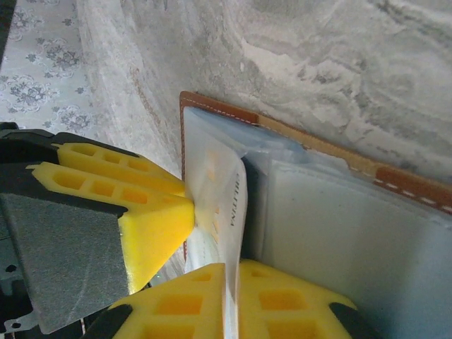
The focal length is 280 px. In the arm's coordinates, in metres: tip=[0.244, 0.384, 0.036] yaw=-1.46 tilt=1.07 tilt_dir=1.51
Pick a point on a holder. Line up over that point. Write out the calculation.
Holder: at (395, 180)
Where the gripper would land: (232, 273)
Gap right in the picture ≈ 0.040 m
Gap up in the picture ≈ 0.042 m
Picture right, in the arm's axes = (cos(yaw), sin(yaw)) = (cos(-1.46), sin(-1.46)) = (0.111, -0.994)
Picture up, in the arm's axes = (-sin(yaw), cos(yaw)) = (0.994, 0.111)
Move = gap right × picture right + gap up × picture up = 0.040 × (0.111, -0.994) + 0.042 × (0.994, 0.111) = (0.046, -0.035) m
Goal = tip + move = (0.244, 0.384) + (0.046, -0.035) = (0.290, 0.349) m
Length of the move = √(0.046² + (-0.035)²) = 0.058 m
Lined up before the move (within 0.02 m)? 0.058 ≥ 0.02, so no
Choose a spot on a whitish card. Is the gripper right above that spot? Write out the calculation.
Whitish card: at (227, 205)
Where the gripper would land: (232, 273)
Gap right in the picture ≈ -0.004 m
Gap up in the picture ≈ 0.024 m
Picture right, in the arm's axes = (cos(yaw), sin(yaw)) = (cos(-1.46), sin(-1.46)) = (0.111, -0.994)
Picture up, in the arm's axes = (-sin(yaw), cos(yaw)) = (0.994, 0.111)
Move = gap right × picture right + gap up × picture up = -0.004 × (0.111, -0.994) + 0.024 × (0.994, 0.111) = (0.023, 0.007) m
Goal = tip + move = (0.244, 0.384) + (0.023, 0.007) = (0.267, 0.391) m
Length of the move = √(0.023² + 0.007²) = 0.024 m
Lined up (within 0.02 m)? 0.024 ≥ 0.02, so no
